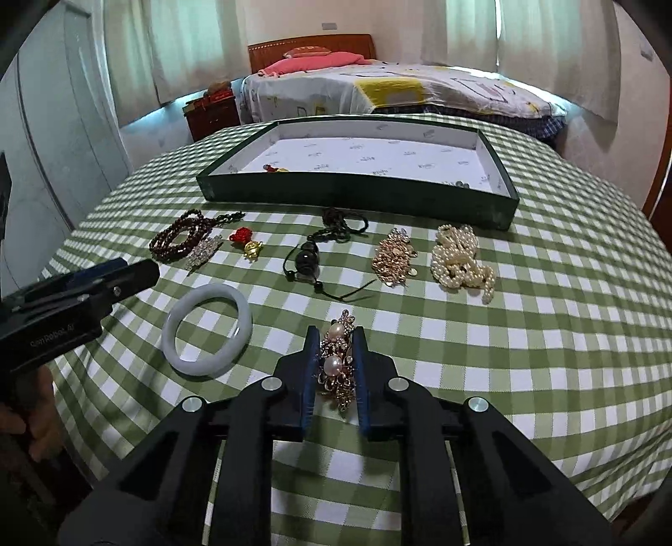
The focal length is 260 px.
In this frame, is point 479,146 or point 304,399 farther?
point 479,146

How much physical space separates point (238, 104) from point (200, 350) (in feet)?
8.58

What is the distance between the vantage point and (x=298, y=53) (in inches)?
66.02

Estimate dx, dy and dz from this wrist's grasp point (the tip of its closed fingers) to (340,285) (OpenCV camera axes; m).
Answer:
(0.002, -0.027, 0.043)

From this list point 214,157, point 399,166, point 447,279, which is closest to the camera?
point 447,279

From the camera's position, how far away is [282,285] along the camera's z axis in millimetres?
177

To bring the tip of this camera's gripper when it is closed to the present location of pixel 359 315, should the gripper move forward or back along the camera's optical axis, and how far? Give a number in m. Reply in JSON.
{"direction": "forward", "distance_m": 0.026}

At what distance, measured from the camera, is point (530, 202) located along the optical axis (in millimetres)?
225

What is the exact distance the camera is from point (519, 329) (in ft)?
0.43

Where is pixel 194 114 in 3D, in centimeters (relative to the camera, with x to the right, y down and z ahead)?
(-118.7, -130.3, 163.2)

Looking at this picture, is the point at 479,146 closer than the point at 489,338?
No

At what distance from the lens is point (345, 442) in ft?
0.33

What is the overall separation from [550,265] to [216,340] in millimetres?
261

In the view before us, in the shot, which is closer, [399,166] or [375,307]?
[375,307]

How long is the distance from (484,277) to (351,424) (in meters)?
0.12

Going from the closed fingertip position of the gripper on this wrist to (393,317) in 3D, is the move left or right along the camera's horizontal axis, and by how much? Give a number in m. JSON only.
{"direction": "right", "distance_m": 0.033}

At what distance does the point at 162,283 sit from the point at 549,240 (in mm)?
358

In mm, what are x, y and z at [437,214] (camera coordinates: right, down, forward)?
(86, -48, 206)

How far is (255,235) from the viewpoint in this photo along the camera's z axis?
0.22 meters

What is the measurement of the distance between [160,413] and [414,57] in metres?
2.76

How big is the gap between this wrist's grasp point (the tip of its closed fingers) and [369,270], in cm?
6.6

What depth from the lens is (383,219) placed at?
0.22m

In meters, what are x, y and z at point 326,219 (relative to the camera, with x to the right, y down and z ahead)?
(-0.009, -0.044, 0.219)

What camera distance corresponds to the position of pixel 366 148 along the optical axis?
1.083 feet

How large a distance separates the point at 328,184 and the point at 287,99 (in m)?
1.04

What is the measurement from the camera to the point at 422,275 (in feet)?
0.56

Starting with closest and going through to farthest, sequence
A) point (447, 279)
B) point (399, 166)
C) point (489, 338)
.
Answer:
point (489, 338), point (447, 279), point (399, 166)
